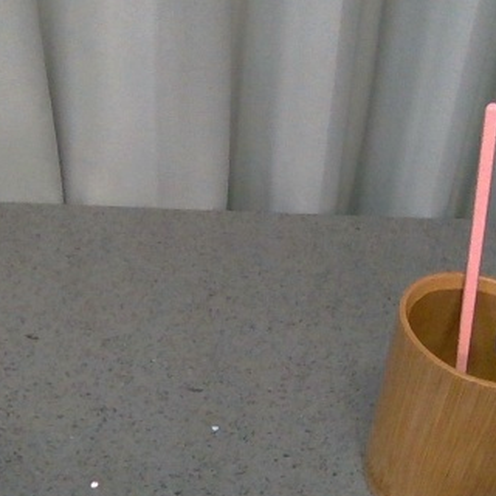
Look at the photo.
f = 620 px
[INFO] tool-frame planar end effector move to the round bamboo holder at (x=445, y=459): right: 126 millimeters, down: 210 millimeters
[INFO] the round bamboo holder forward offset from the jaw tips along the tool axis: 123 millimeters
